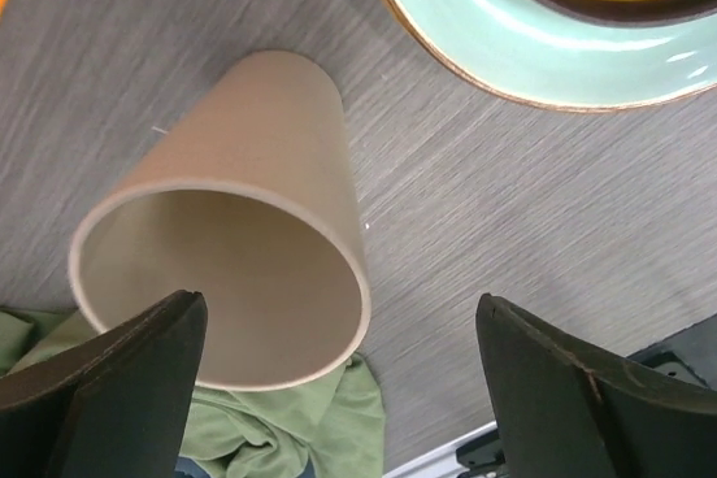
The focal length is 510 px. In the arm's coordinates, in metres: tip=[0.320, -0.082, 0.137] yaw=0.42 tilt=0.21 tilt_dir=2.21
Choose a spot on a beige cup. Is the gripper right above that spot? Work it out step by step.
Beige cup: pixel (237, 212)
Going straight down, the gripper lands at: (354, 114)
Offset right in the image ≈ -0.050 m
Offset up in the image ≈ -0.025 m
Image right, in the arm's axes = (cos(yaw), sin(yaw)) = (cos(0.42), sin(0.42)) = (0.913, 0.408)
Image up, in the arm's axes = (-sin(yaw), cos(yaw)) = (-0.408, 0.913)
Move = offset right × image right + offset up × image up = -0.050 × (0.913, 0.408) + (-0.025) × (-0.408, 0.913) = (-0.035, -0.043) m
New position = tip + move = (0.320, -0.082) + (-0.035, -0.043) = (0.285, -0.125) m
Distance to move = √((-0.035)² + (-0.043)²) = 0.055 m
Lined up (within 0.02 m)? 0.055 ≥ 0.02, so no
